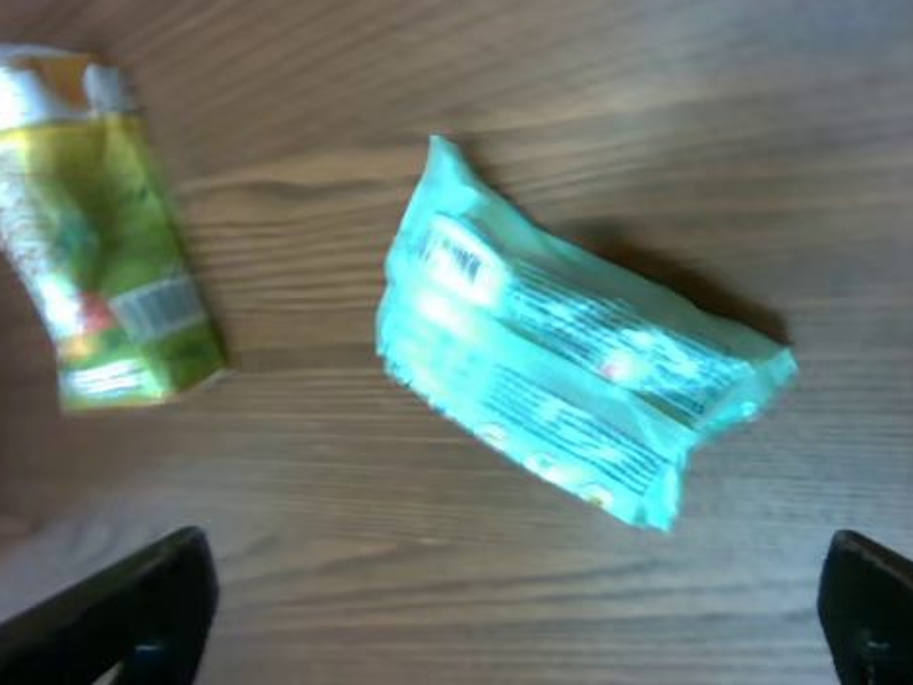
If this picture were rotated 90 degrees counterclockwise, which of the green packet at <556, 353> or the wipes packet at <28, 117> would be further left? The wipes packet
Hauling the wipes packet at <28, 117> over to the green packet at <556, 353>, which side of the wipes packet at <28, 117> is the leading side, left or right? Right
